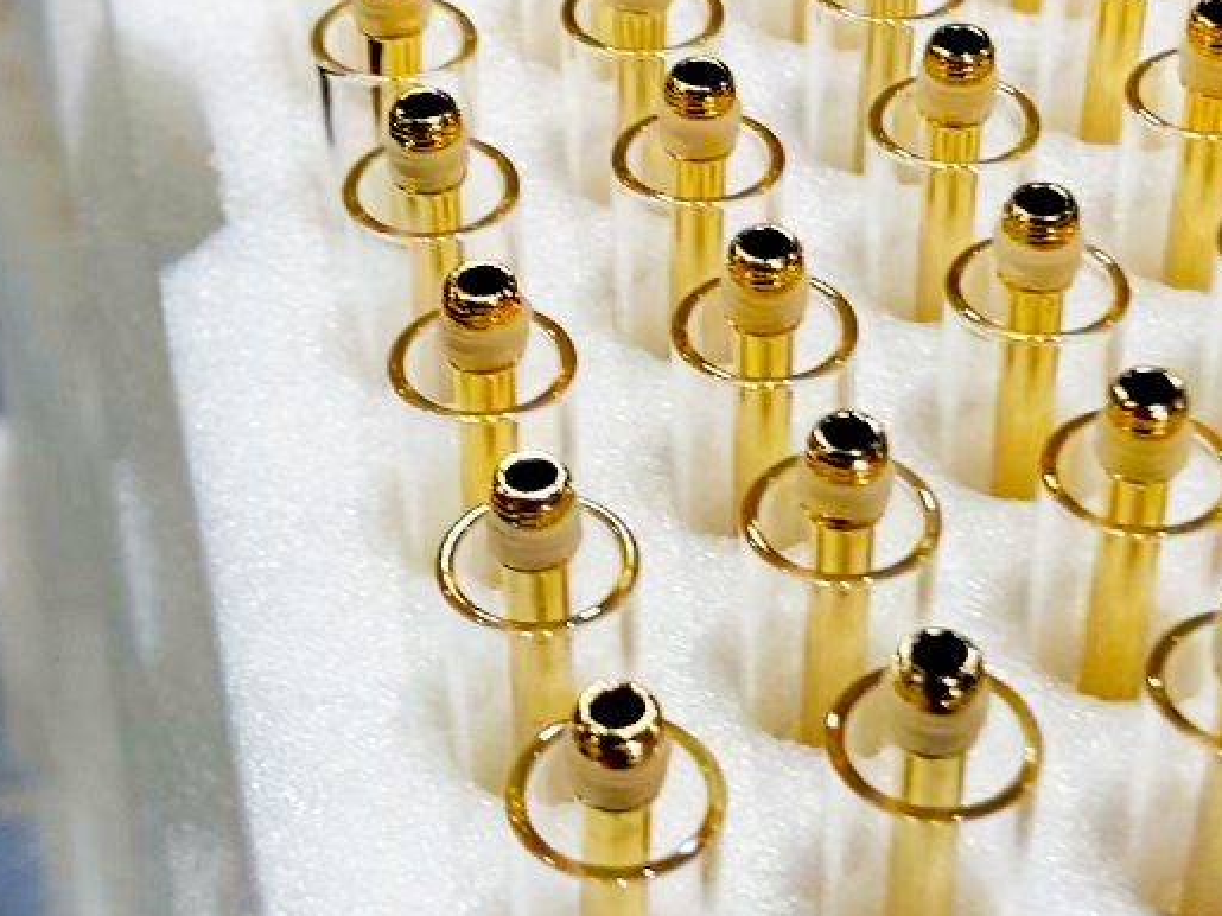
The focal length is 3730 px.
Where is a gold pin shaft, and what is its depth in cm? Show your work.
Pixel: (1121, 594)
Edge pixels: (1106, 698), (1137, 482)
Size in pixels = sqrt((1137 - 1106)^2 + (698 - 482)^2) = 218 px
Physical size ≈ 1.8 cm
Depth = focal length * physical size / size in pixels = 3730 * 1.8 / 218 = 30.8 cm
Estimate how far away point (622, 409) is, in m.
0.338
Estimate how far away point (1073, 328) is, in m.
0.320
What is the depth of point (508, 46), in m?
0.388
